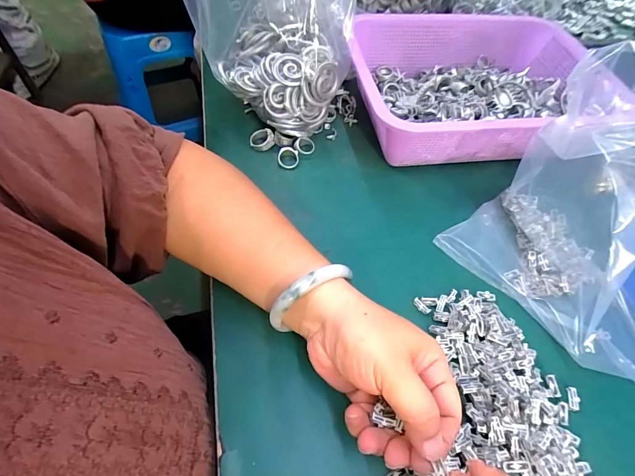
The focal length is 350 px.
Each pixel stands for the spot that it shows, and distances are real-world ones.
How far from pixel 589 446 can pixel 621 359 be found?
8.2 centimetres

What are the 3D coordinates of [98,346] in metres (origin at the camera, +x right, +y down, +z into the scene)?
(-0.120, 0.060, 0.194)

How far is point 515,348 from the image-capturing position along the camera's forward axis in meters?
0.282

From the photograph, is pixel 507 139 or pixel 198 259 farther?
pixel 507 139

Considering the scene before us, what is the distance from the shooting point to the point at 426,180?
396mm

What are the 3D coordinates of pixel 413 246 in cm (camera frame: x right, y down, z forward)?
(9.6, 0.8, 34.9)

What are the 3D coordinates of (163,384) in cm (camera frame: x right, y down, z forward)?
(-9.6, 9.1, 21.8)

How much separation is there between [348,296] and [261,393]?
104mm

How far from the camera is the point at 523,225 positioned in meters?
0.353

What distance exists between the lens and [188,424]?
0.741ft

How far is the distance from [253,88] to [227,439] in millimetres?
339

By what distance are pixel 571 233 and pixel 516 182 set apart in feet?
0.242

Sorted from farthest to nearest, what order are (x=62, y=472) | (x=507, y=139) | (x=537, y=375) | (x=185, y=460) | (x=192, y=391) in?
(x=507, y=139), (x=537, y=375), (x=192, y=391), (x=185, y=460), (x=62, y=472)

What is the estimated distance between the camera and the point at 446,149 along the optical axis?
38.3cm

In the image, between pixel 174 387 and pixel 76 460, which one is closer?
pixel 76 460

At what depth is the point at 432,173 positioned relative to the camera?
0.405m

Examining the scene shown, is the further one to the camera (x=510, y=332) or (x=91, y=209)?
(x=510, y=332)

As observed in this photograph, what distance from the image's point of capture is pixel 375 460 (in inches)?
9.55

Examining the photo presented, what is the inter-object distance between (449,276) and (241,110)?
0.315 meters

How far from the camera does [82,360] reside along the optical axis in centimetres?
18.4

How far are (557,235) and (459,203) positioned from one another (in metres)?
0.097

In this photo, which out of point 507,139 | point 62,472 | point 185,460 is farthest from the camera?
point 507,139

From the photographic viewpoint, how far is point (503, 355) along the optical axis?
278 mm
